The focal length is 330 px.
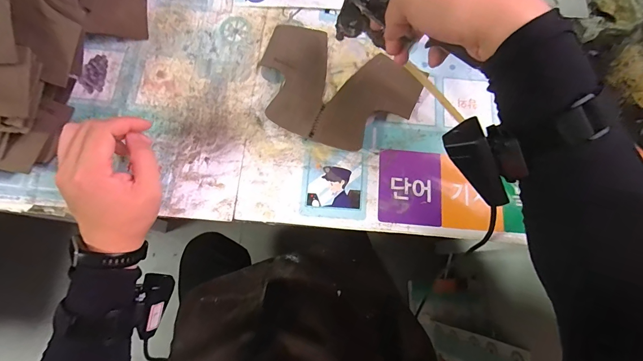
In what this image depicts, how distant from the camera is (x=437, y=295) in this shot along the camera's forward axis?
3.338 ft

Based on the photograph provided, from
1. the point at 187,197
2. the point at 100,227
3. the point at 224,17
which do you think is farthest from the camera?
the point at 224,17

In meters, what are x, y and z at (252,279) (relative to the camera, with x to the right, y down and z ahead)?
(-0.133, 0.191, 0.639)

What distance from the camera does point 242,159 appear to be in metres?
0.375

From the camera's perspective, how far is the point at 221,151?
37.8 centimetres

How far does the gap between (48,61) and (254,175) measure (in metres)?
0.234

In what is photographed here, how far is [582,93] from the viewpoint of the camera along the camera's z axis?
7.66 inches

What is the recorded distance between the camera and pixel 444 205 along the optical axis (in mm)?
364

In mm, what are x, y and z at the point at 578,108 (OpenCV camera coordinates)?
(159, -45, 196)

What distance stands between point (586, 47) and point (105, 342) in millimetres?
651

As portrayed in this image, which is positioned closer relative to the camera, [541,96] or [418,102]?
[541,96]

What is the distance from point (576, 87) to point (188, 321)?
64.5cm

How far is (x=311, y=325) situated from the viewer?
0.481 m

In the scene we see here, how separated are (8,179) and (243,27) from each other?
318 mm

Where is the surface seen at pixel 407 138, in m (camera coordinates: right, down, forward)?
(0.103, -0.050, 0.385)

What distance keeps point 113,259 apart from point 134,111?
0.562ft

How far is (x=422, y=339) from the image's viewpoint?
0.523 meters

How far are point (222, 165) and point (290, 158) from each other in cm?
7.7

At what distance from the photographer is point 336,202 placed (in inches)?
14.14

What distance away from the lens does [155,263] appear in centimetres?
108.2

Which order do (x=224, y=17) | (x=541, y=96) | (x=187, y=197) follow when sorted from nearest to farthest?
1. (x=541, y=96)
2. (x=187, y=197)
3. (x=224, y=17)

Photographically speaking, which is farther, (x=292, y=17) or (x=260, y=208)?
(x=292, y=17)
